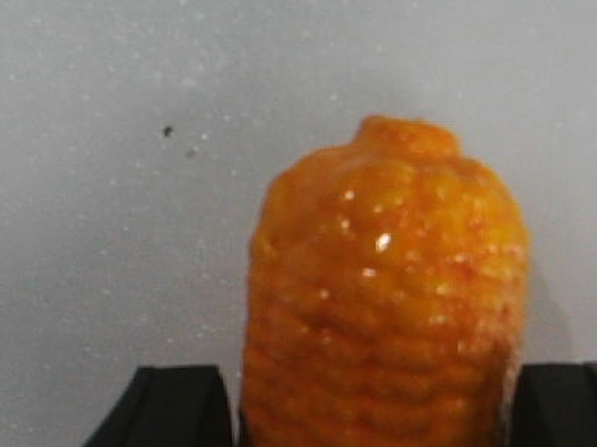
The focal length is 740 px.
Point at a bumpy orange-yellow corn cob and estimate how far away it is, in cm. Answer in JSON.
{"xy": [387, 281], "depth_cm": 9.8}
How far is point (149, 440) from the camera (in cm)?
9.3
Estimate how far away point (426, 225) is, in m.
0.100
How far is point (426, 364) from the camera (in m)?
0.100
